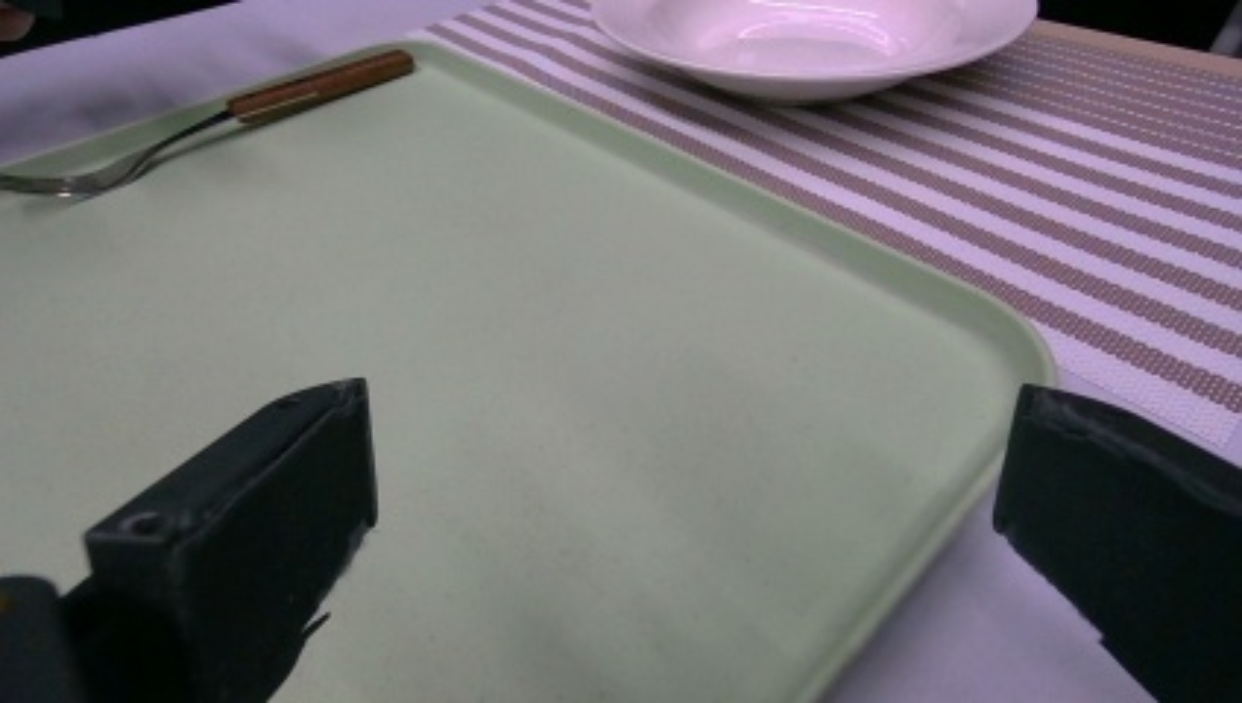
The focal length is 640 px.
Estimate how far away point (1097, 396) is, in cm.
17.3
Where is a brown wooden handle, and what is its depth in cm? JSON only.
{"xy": [294, 95], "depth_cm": 32.6}
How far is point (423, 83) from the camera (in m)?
0.343
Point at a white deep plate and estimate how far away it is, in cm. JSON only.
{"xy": [774, 51], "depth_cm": 33.1}
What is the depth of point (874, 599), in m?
0.132
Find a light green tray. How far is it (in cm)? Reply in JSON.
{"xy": [692, 391], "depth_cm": 18.1}
